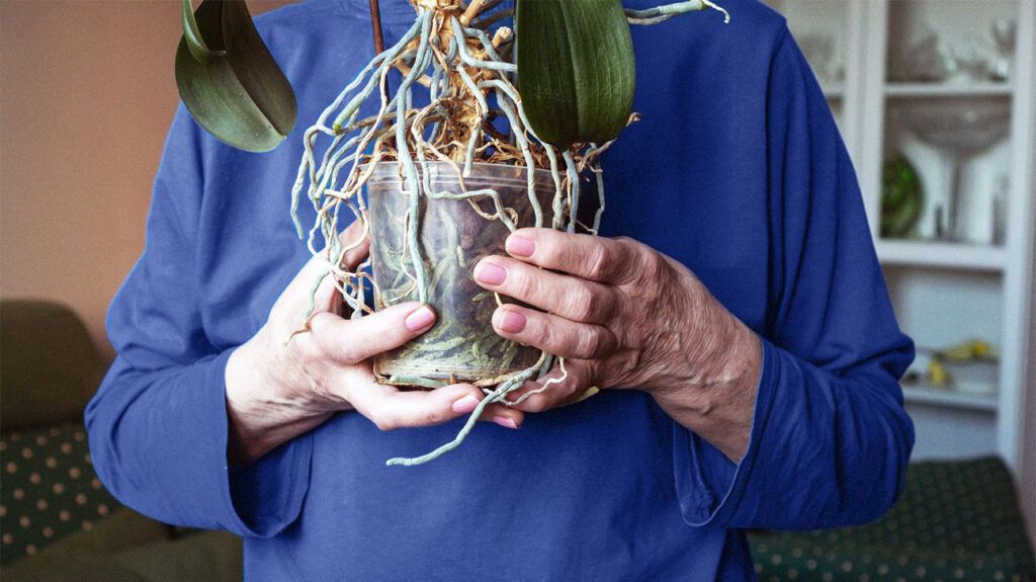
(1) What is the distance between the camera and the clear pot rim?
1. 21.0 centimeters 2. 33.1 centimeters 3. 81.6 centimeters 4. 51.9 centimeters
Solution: 3.
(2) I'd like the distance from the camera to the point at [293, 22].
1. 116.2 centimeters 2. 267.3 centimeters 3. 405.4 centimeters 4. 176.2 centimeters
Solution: 1.
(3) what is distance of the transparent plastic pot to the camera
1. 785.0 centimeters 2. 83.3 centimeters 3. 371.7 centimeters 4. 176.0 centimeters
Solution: 2.
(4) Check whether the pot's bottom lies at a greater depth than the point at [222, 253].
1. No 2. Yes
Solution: 1.
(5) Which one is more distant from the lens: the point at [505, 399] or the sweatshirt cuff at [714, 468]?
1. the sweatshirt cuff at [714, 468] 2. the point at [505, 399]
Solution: 1.
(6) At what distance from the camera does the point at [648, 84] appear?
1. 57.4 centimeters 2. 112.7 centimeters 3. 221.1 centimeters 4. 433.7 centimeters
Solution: 2.
